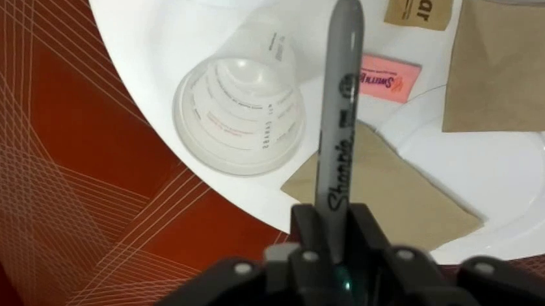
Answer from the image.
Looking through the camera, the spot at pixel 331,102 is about 15.1 centimetres away.
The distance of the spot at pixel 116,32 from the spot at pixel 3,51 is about 46.4 centimetres.
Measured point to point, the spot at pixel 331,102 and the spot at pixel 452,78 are 29.1 centimetres apart.
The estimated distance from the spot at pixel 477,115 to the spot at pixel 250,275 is 36.1 centimetres.
